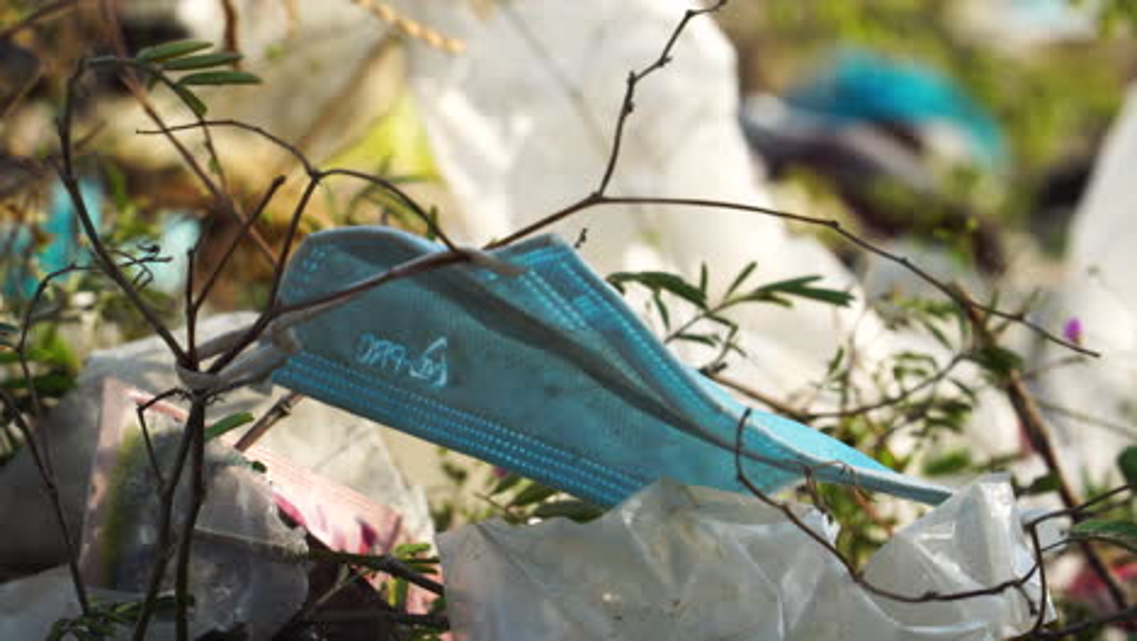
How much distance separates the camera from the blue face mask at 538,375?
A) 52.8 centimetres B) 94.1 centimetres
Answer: A) 52.8 centimetres
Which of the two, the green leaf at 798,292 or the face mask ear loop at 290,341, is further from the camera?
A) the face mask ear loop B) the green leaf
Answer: B) the green leaf
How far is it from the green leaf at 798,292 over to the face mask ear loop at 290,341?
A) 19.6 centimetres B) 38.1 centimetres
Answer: A) 19.6 centimetres
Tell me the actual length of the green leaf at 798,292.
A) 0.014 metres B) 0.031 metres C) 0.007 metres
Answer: B) 0.031 metres
